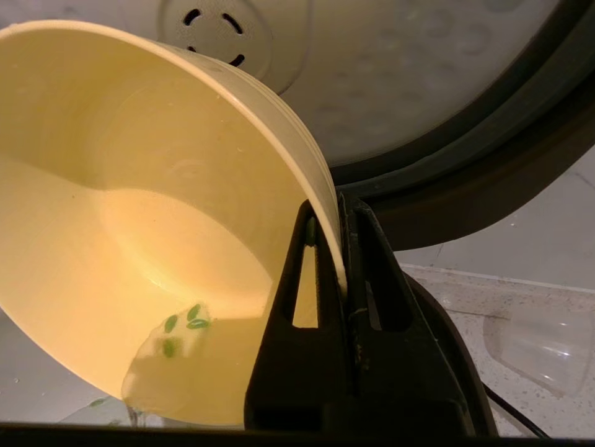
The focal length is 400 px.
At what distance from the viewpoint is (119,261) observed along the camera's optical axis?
200mm

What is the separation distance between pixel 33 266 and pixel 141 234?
0.155 ft

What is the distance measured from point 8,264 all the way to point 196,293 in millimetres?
82

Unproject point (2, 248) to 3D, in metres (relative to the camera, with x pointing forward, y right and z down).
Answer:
(0.168, -0.126, 0.011)

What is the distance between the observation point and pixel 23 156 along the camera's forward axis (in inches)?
6.36

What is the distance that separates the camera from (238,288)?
19.7 cm

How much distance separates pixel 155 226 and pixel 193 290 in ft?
0.125

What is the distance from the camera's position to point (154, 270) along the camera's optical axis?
0.672 feet

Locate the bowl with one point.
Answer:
(180, 326)

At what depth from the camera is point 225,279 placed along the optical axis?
0.197 m

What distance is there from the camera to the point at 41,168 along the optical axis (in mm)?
170

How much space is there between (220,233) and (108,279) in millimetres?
61

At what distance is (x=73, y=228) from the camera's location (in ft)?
0.617

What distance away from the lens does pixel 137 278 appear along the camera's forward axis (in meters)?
0.203

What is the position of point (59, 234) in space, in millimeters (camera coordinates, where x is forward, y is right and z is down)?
(184, -111, 5)
